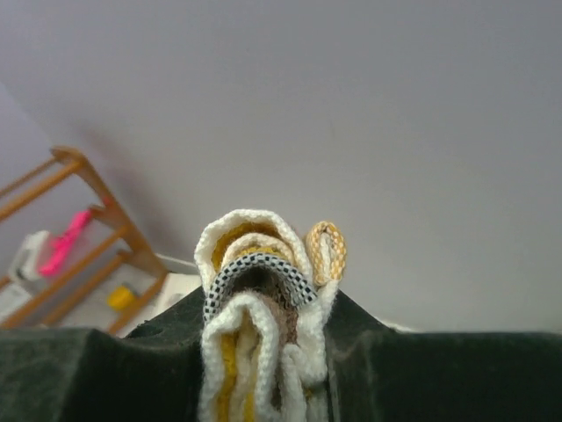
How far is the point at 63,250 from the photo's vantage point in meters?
0.61

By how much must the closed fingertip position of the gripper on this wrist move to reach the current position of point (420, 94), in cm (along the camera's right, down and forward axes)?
(10.6, -10.7, 13.3)

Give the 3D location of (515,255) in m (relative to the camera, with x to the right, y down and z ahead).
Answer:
(0.219, 0.041, 0.344)

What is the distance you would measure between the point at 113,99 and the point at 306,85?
0.976 feet

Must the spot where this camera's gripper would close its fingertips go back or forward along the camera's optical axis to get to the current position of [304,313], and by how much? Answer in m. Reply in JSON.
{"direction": "back", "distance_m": 0.063}

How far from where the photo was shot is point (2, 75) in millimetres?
625

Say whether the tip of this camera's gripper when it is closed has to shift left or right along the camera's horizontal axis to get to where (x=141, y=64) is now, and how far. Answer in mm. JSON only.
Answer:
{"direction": "left", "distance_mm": 151}

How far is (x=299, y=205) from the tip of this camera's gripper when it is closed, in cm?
30.8

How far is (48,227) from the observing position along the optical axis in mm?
730

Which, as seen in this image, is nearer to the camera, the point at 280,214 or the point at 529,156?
the point at 529,156

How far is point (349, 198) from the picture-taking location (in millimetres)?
404

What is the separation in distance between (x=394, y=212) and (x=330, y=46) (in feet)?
0.58

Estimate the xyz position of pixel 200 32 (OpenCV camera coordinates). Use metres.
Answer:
(-0.072, -0.161, 0.346)

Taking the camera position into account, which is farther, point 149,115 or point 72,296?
point 72,296

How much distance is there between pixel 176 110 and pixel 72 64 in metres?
0.17

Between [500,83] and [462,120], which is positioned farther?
[462,120]

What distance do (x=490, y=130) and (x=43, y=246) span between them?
0.63 meters

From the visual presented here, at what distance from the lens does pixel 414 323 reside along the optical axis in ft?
1.67

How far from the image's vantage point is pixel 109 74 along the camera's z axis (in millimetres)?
465

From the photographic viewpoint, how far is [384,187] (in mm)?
368

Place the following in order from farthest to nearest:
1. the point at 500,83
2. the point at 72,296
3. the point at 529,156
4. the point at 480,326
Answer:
1. the point at 72,296
2. the point at 480,326
3. the point at 529,156
4. the point at 500,83

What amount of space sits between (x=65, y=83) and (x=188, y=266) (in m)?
0.36

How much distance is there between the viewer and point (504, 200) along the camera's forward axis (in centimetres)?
30.9

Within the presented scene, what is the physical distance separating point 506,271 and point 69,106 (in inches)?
24.32

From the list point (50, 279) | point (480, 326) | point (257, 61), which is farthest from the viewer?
point (50, 279)

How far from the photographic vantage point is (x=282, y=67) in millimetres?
327

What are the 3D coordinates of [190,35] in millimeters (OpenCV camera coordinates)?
(-83, -162, 354)
